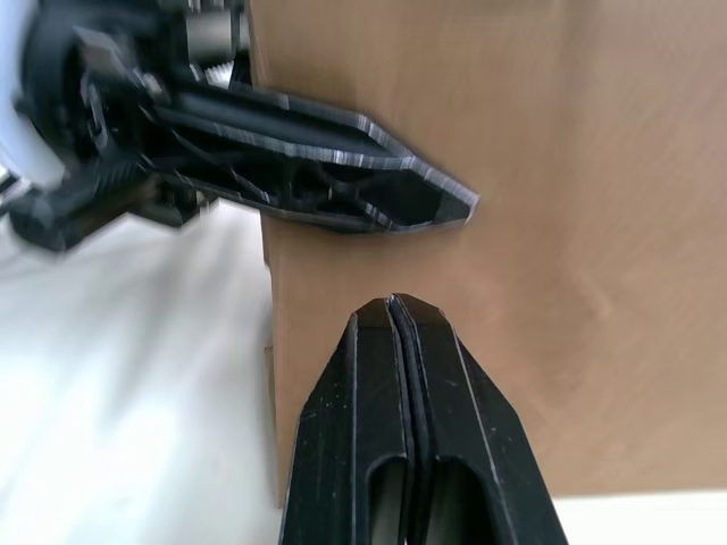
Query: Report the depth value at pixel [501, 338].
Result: Estimated at 12.0 centimeters.
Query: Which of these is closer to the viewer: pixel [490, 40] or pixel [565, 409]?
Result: Pixel [490, 40], by the look of it.
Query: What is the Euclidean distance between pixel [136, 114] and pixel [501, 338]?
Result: Approximately 10.7 centimeters.
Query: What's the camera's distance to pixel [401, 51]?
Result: 9.4 centimeters.
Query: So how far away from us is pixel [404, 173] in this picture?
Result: The depth is 9.6 centimeters.
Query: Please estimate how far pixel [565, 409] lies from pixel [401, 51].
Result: 10.6 centimeters or so.
